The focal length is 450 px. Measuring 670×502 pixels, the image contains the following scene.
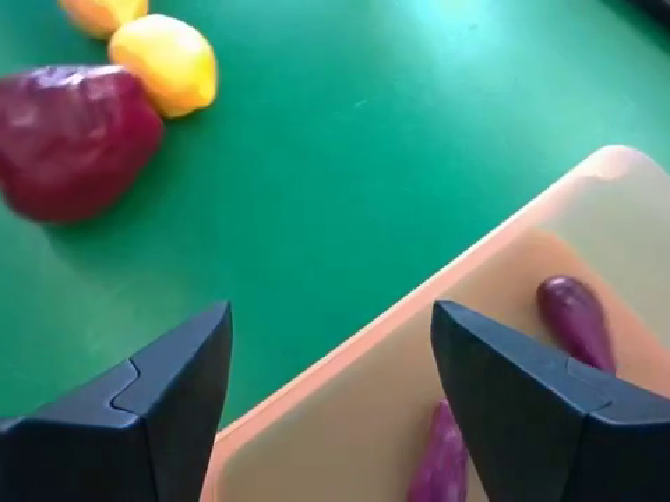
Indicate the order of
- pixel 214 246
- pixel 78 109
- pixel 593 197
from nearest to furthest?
pixel 78 109
pixel 214 246
pixel 593 197

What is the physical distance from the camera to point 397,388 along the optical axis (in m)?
0.233

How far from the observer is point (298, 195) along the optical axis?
26.9 centimetres

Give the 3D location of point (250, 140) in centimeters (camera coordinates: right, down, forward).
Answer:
(-5.3, -6.9, 27.8)

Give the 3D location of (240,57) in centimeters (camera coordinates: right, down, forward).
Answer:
(-6.4, -13.0, 30.1)

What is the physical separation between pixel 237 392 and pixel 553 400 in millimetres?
183

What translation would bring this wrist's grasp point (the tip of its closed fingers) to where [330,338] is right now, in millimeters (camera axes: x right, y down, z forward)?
(-6, 27, 131)

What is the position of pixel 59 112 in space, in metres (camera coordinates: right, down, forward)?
(-0.127, -0.064, 0.200)

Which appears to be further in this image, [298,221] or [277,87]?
[277,87]

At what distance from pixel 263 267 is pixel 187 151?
0.287 ft

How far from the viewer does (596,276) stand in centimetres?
27.3

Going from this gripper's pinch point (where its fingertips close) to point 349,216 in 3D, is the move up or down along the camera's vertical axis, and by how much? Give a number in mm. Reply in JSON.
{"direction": "up", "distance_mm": 39}

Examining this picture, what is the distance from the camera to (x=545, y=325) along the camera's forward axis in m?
0.254

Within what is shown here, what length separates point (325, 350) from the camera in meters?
0.237

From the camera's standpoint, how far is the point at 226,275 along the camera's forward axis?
0.803 ft

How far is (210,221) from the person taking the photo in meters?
0.255

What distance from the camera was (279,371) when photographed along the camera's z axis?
0.230 m

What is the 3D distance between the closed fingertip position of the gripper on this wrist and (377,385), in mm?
133

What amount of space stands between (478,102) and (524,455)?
28.1 centimetres

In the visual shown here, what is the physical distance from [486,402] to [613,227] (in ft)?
0.827

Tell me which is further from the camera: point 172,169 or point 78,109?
point 172,169

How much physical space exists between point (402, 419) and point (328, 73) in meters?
0.221

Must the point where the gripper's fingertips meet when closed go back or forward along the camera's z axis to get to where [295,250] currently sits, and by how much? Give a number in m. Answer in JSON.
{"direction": "forward", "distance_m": 0.146}

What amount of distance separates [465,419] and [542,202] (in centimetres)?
22.9

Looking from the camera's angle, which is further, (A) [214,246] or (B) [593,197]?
(B) [593,197]

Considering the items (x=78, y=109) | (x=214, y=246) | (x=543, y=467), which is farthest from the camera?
(x=214, y=246)

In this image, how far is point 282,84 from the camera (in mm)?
297
